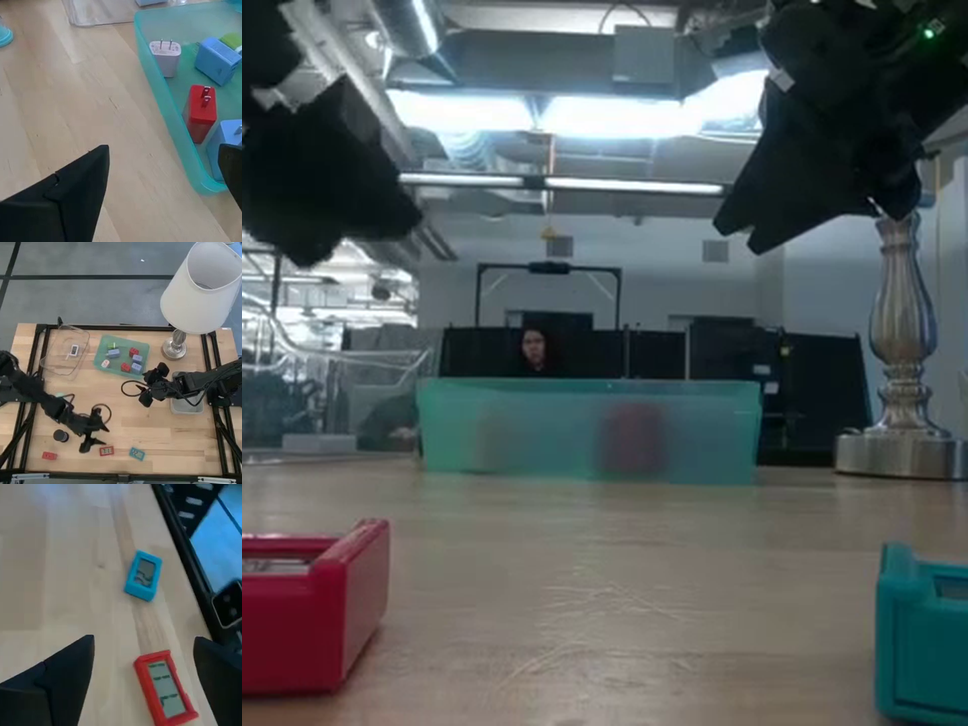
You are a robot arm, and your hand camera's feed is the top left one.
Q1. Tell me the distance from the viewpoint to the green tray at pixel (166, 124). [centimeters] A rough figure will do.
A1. 29 cm

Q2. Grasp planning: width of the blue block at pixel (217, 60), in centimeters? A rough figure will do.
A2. 6 cm

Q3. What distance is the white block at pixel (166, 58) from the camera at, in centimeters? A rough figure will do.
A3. 30 cm

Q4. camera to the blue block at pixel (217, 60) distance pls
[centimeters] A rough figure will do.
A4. 30 cm

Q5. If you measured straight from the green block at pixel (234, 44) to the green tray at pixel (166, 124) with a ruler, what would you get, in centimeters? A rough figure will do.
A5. 16 cm

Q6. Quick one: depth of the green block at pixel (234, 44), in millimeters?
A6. 335 mm

